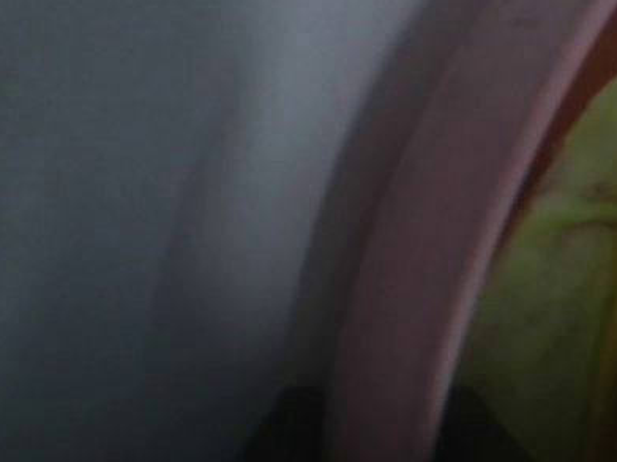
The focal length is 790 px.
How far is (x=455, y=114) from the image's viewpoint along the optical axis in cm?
9.9

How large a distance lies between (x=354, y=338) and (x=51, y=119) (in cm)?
4.5

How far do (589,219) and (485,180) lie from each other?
3.7 centimetres

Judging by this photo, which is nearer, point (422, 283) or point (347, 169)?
point (422, 283)

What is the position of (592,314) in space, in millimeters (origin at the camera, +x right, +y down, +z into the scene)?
(43, 13, 117)

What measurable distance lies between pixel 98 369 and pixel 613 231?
3.02 inches

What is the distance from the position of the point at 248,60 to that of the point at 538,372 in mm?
63

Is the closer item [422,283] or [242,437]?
[422,283]

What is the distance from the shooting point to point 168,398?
0.113 m

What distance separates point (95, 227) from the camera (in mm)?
103

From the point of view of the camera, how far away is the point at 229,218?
0.376ft

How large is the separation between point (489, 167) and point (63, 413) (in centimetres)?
6.3

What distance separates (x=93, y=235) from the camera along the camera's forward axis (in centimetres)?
10.3

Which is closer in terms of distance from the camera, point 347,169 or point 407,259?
point 407,259

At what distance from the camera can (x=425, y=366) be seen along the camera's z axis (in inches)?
3.40

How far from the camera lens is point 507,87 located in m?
0.093

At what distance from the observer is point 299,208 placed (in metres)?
0.121

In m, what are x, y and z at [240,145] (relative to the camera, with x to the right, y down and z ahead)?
(-0.010, -0.012, 0.114)

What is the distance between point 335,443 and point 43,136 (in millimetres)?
52

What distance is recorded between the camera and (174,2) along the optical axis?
0.105 metres

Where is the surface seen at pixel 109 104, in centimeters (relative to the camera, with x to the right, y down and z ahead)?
(-2.5, -1.6, 10.2)
